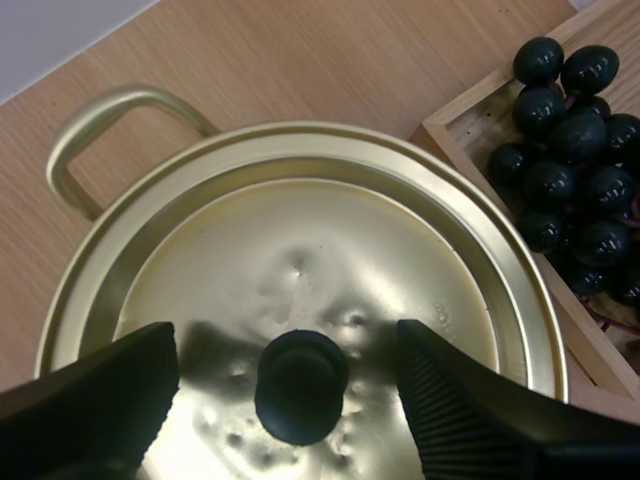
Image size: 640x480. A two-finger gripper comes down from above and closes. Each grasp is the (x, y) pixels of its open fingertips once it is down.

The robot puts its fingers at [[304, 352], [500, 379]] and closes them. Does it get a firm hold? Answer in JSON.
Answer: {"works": false, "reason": "finger_hits_object"}

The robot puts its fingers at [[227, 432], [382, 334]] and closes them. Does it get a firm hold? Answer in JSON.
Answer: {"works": true}

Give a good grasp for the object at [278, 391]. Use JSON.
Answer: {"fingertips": [[227, 346], [383, 393]]}

